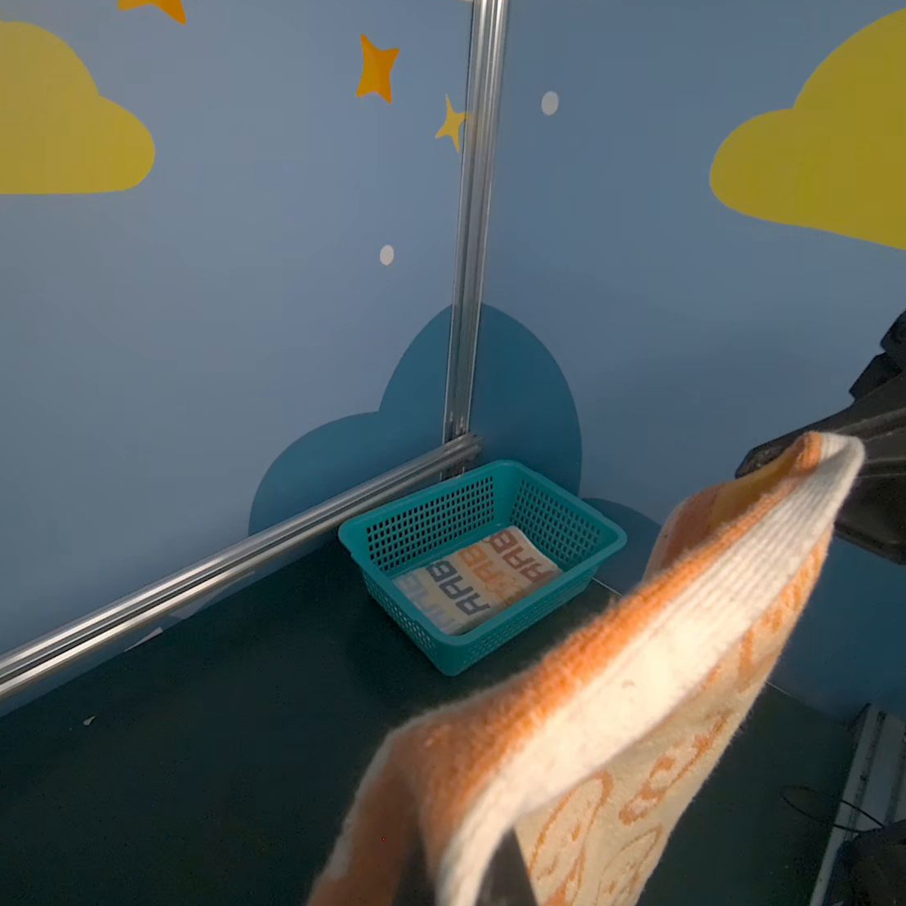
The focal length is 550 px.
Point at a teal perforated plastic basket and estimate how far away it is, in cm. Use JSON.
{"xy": [449, 510], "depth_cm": 84.0}
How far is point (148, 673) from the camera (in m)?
0.633
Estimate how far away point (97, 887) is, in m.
0.470
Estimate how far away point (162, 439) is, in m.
0.623
